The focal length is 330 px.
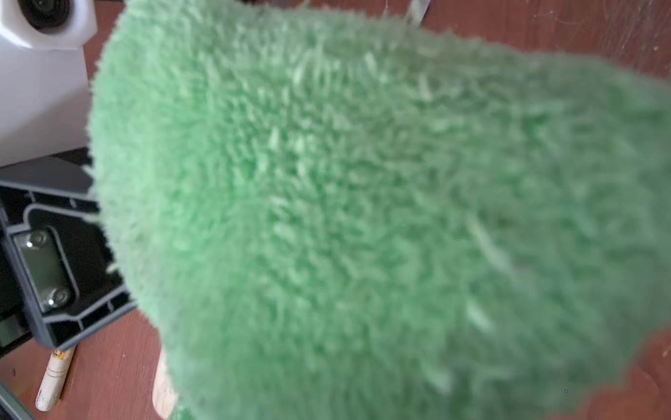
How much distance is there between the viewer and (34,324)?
0.371 feet

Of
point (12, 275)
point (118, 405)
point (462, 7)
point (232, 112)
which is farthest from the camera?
point (118, 405)

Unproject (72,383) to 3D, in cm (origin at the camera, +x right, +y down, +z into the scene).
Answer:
(-32.9, 20.3, 37.8)

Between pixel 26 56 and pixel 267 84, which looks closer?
pixel 267 84

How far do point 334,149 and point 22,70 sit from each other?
151 mm

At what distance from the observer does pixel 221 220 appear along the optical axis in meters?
0.05

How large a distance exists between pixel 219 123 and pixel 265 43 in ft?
0.05

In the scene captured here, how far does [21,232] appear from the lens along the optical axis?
0.337ft

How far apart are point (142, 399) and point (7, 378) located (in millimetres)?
263

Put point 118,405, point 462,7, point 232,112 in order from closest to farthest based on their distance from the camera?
point 232,112 → point 462,7 → point 118,405

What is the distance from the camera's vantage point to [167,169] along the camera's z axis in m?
0.05

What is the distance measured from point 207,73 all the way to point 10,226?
11.1 centimetres

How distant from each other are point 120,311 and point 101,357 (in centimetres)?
35.3

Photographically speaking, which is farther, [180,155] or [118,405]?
[118,405]

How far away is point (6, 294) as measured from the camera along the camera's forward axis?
108mm

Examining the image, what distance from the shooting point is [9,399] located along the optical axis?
0.41 metres

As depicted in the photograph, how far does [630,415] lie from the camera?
0.24 metres

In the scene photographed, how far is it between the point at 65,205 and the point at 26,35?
7.1cm

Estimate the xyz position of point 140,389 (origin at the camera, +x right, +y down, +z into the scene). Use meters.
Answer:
(-0.216, 0.184, 0.348)

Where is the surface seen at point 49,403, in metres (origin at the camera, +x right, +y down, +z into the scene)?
(-0.350, 0.221, 0.368)

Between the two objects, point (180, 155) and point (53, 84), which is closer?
point (180, 155)

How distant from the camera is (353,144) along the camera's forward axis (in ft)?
0.17

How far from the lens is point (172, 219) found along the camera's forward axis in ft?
0.18
